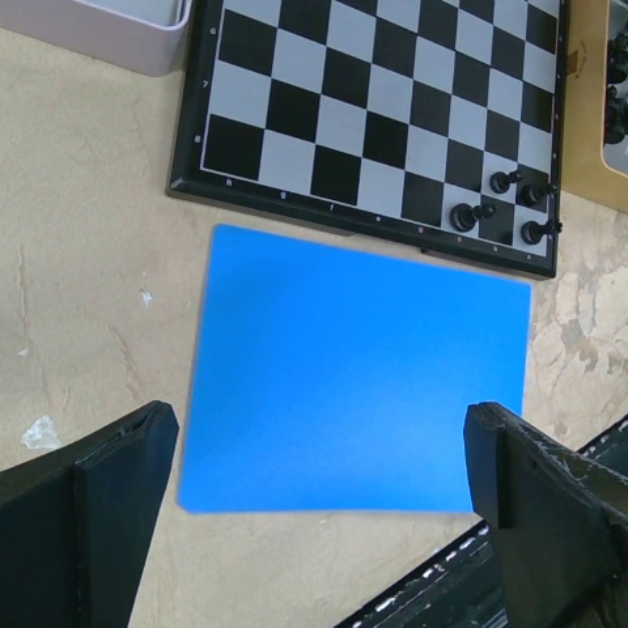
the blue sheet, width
6.2 inches.
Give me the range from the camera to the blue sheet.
13.8 inches.
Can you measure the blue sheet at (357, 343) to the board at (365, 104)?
5.9 inches.
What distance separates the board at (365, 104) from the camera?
13.8 inches.
